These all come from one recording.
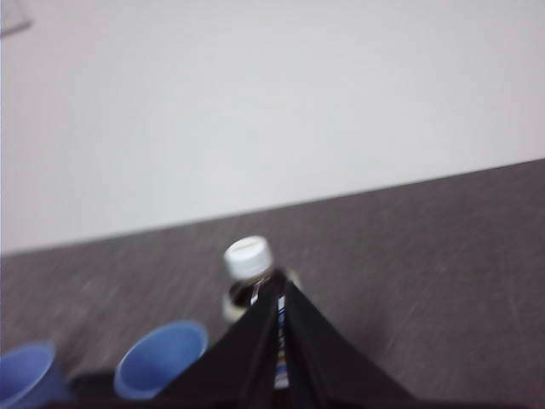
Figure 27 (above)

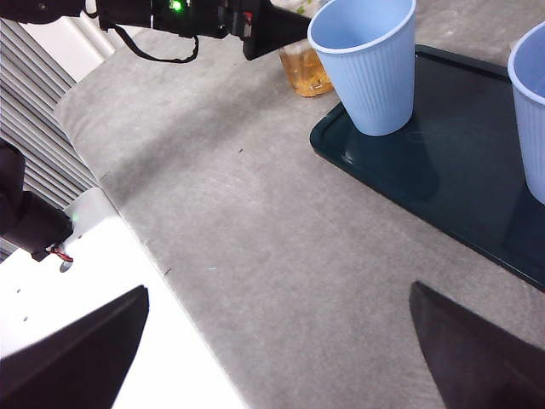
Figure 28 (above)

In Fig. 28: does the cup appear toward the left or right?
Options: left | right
right

